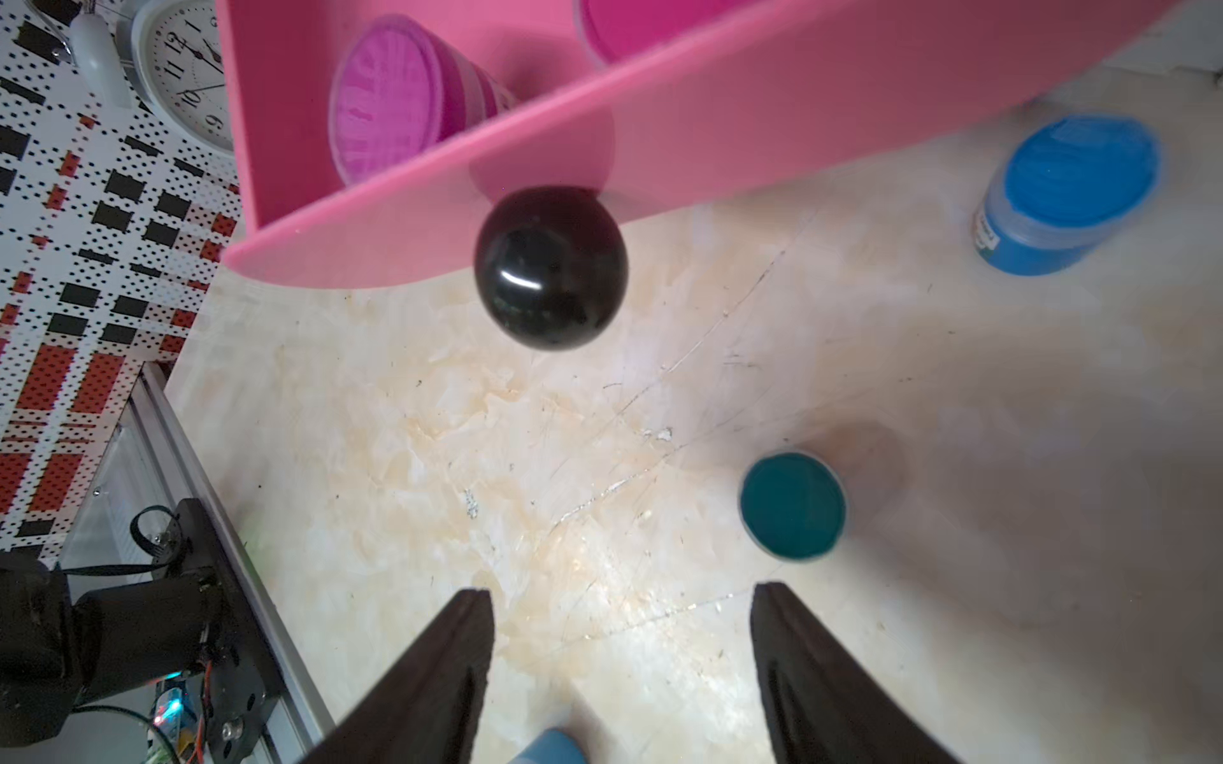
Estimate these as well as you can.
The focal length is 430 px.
The round black knob — how wide is it in reality?
A. 29 mm
B. 52 mm
Answer:
A
Which one is more distant from the lens: the white alarm clock or the blue can at pixel (1080,173)?
A. the blue can
B. the white alarm clock
Answer:
B
What is the true 3D distance from the white alarm clock at pixel (167,38) to the blue can at pixel (1080,173)?
A. 292 mm
B. 496 mm
Answer:
B
